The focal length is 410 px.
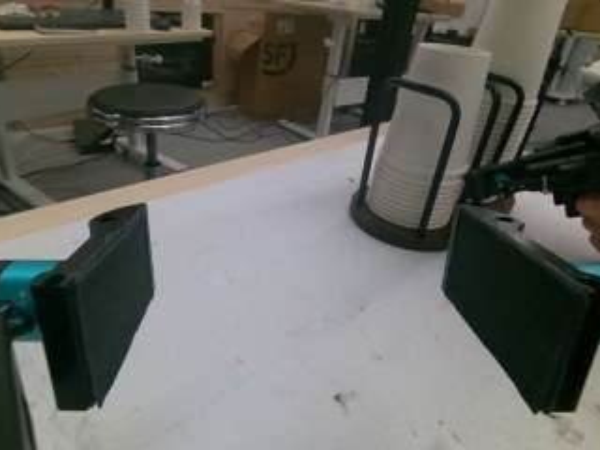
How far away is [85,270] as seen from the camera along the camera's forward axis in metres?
0.066

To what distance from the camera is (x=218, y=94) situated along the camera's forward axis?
2.822 m

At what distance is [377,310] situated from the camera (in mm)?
282

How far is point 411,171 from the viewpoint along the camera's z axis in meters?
0.341

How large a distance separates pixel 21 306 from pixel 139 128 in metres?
1.021

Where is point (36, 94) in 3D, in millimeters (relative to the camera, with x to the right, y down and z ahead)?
(-1038, -515, 1506)

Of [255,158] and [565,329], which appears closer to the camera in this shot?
[565,329]

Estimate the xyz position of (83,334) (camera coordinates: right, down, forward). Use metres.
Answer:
(-0.036, 0.018, 0.064)

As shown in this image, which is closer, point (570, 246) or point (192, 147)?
point (570, 246)

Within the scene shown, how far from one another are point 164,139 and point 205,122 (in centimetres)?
40.5

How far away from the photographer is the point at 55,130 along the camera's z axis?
208.4 centimetres

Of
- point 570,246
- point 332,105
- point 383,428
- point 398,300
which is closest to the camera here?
point 383,428

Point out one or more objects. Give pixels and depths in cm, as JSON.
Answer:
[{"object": "rack", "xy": [402, 231], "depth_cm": 35.3}]

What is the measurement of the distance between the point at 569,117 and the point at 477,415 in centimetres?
409.5

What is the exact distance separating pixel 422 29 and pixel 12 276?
9.284ft

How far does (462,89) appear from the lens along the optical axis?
0.312 metres

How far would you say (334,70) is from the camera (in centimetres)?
224.3

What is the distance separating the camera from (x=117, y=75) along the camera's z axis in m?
1.761
